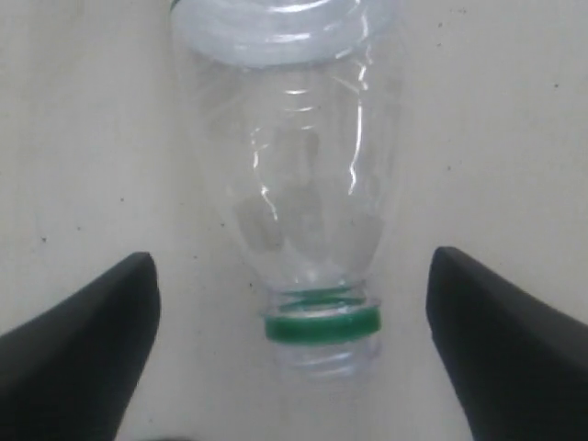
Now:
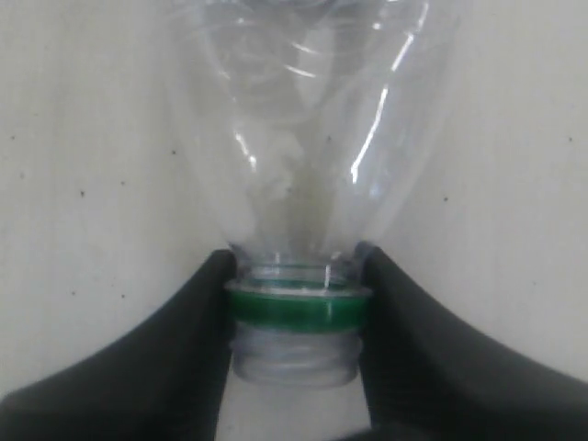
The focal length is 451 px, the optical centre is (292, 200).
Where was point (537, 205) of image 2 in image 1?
[430, 222]
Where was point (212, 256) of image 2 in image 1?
moved
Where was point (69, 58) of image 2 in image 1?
[28, 122]
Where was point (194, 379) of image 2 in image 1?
on the gripper
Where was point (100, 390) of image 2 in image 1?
on the gripper
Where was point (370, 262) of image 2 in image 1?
on the gripper
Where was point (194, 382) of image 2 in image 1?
on the gripper
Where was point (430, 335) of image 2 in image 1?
on the gripper
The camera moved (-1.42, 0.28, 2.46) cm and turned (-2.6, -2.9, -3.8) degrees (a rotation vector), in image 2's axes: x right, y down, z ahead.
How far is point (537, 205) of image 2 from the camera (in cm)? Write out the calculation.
Match in image 1: (430, 222)
Lens distortion: small
Corrected for the turn = (430, 222) rotated by (2.6, 2.9, 3.8) degrees = (454, 212)
Disparity in x = 454 − 537 = -83 px
Pixels from centre = 454 − 292 = 162 px
Depth = (focal length × move right − pixels from centre × move ahead) ÷ disparity = (451 × (-1.42) − 162 × 2.46) ÷ (-83) = (-640.42 − 398.52) ÷ (-83) = -1038.94 ÷ (-83) = 12.5 cm
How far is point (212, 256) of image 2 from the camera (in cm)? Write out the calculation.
Match in image 1: it moved, so can't triangulate
Estimated depth ≈ 12.1 cm
